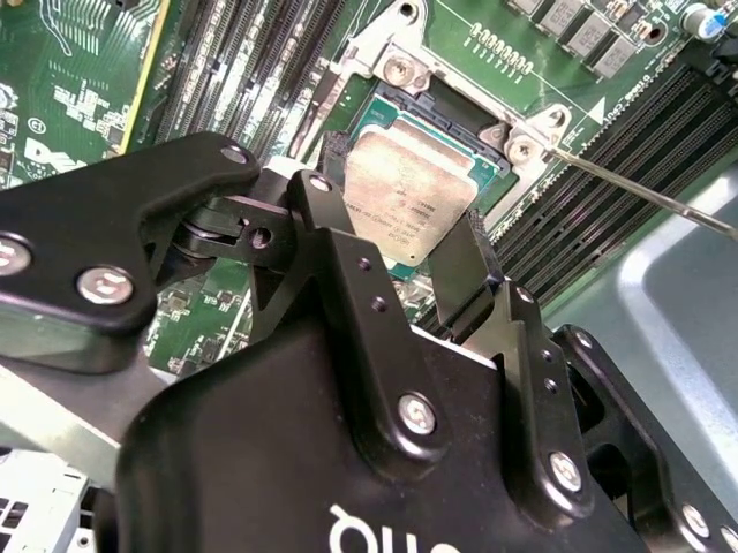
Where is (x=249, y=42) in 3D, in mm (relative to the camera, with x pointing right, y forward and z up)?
(-33, 128, 65)

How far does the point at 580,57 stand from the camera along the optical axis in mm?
127

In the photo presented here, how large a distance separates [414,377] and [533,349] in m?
0.041

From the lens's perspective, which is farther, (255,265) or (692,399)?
(692,399)

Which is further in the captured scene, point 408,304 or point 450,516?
point 408,304

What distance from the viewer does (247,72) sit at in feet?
0.434

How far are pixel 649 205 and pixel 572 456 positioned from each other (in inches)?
4.72

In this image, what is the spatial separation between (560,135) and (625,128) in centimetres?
1.9

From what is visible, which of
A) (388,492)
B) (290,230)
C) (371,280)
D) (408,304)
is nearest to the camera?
(388,492)

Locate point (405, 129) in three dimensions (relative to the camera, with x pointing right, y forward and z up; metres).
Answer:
(0.012, 0.141, 0.045)

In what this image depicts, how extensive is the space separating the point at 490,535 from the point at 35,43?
0.166 meters

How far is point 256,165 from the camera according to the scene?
110 mm

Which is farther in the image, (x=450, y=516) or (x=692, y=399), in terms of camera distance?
(x=692, y=399)

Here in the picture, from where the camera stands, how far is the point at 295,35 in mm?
127

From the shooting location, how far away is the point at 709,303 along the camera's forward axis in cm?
14.6

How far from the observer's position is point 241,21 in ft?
0.407

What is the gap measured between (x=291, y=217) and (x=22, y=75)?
99mm

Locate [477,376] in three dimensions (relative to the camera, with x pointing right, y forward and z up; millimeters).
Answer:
(23, 93, -21)

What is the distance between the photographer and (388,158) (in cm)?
14.2

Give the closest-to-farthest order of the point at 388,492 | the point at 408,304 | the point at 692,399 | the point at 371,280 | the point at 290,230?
the point at 388,492, the point at 371,280, the point at 290,230, the point at 692,399, the point at 408,304

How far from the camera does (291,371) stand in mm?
70

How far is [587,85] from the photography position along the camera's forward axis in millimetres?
137
